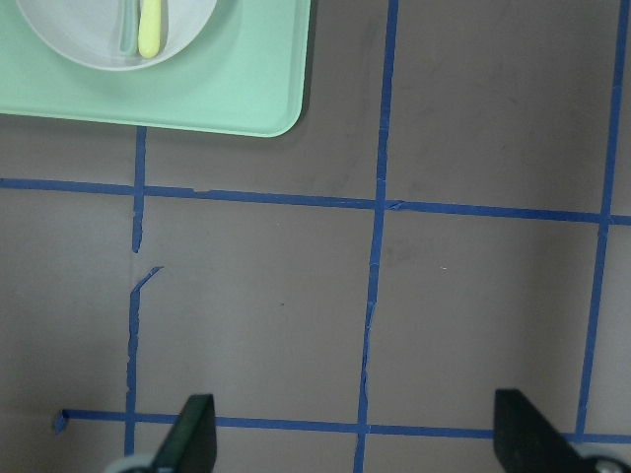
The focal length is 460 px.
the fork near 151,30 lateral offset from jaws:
17.6 centimeters to the left
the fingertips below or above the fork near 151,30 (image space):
below
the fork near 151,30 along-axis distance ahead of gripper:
30.5 centimeters
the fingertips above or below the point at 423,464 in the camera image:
above
